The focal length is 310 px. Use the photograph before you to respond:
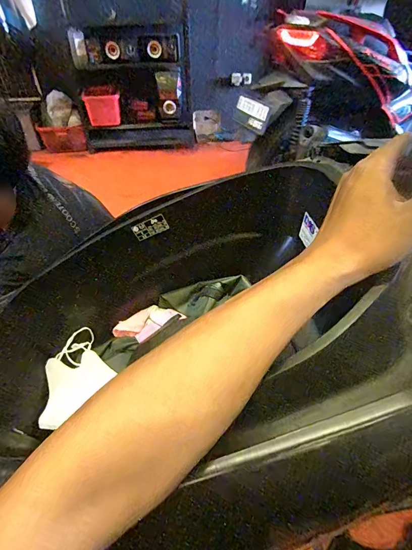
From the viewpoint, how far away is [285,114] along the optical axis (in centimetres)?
147.3

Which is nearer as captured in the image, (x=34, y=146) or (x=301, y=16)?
(x=301, y=16)

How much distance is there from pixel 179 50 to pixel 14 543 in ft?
8.682

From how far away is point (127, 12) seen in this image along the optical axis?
212.4 centimetres

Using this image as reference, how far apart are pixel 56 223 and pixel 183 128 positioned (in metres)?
2.138

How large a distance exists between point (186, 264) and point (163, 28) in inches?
91.75

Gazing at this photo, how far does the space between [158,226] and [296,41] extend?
1.295m

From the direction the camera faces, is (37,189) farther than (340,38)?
No

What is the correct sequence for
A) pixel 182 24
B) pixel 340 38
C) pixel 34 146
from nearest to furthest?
pixel 340 38 → pixel 182 24 → pixel 34 146

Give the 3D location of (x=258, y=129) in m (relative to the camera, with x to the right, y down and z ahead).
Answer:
(0.246, -0.676, 1.437)

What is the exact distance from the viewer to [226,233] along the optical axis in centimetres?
50.4

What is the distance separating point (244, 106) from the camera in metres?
1.522

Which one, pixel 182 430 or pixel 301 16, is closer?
pixel 182 430

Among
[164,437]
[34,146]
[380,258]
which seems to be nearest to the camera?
[164,437]

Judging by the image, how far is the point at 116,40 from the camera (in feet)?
7.083

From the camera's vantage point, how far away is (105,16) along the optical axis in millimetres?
2102

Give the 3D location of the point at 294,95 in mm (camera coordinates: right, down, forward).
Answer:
(406, -824, 1422)

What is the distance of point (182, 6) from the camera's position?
6.767 ft

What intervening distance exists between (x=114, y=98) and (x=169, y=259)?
2.318 meters

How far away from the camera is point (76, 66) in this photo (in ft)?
7.272

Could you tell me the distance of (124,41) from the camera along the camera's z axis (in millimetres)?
2157

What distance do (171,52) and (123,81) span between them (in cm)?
40.2

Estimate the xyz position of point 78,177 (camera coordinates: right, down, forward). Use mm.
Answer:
(-948, -726, 2295)
